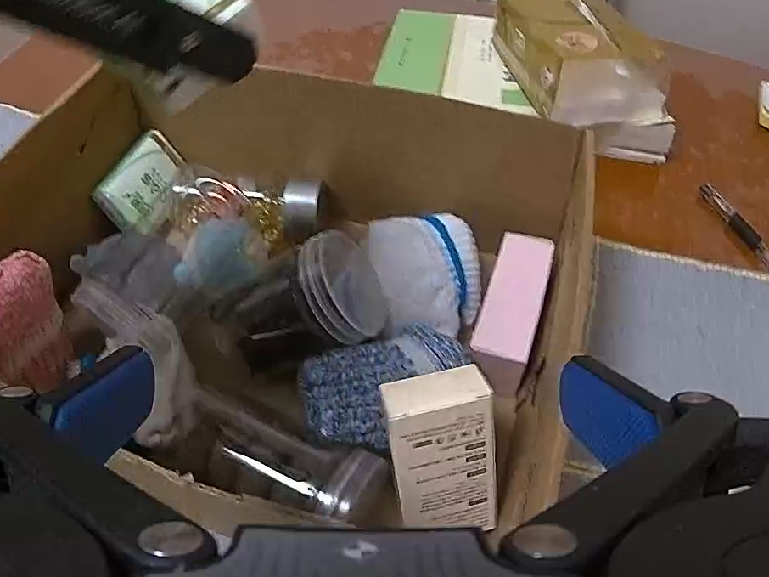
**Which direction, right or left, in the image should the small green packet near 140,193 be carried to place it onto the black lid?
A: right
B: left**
A

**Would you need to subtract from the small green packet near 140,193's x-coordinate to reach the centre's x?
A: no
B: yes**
A

